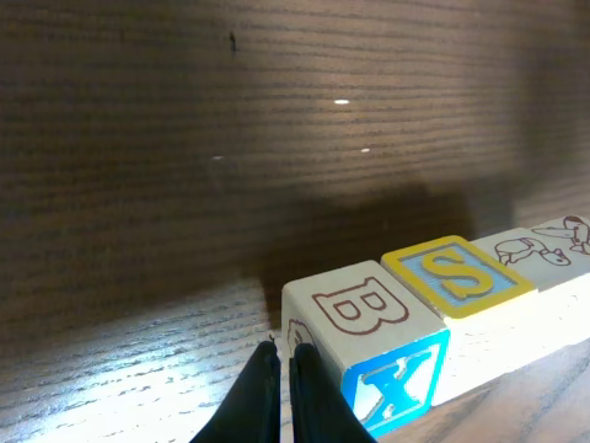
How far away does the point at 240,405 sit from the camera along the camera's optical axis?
64 millimetres

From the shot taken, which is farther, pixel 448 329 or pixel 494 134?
pixel 494 134

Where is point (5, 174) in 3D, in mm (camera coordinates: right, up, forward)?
(-66, 11, 88)

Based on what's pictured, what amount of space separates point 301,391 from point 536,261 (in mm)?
89

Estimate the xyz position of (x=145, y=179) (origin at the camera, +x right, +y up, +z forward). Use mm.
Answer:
(-39, 11, 102)

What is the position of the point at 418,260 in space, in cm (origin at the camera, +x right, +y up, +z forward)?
(3.4, -1.1, 11.2)

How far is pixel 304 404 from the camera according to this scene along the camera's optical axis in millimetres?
66

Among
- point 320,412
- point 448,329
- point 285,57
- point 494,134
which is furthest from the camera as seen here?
point 494,134

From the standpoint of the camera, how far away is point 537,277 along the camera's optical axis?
112 millimetres

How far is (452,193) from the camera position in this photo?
155 mm

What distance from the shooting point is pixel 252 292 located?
0.12m

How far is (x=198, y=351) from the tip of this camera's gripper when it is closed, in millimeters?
32

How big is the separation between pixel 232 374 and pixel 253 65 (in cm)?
9.1

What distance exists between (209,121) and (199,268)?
4.1cm

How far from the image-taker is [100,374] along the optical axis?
0.10m

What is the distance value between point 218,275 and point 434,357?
0.199 feet

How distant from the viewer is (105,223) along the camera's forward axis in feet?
0.32

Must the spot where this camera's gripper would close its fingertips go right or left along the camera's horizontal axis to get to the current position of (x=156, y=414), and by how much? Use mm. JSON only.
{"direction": "left", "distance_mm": 36}

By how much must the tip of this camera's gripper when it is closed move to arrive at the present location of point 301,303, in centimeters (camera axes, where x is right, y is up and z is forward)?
(0.5, 1.4, 0.2)

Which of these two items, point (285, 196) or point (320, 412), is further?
point (285, 196)

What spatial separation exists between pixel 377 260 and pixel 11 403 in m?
0.11

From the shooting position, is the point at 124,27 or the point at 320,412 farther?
the point at 124,27

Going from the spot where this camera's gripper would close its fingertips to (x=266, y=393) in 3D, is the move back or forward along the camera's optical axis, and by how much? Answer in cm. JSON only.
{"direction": "back", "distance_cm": 2.6}

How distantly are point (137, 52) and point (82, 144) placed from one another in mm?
26

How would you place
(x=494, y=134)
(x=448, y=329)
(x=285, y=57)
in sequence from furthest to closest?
(x=494, y=134) → (x=285, y=57) → (x=448, y=329)

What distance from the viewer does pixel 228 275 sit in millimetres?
116

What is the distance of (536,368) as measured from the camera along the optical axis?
19.9 cm
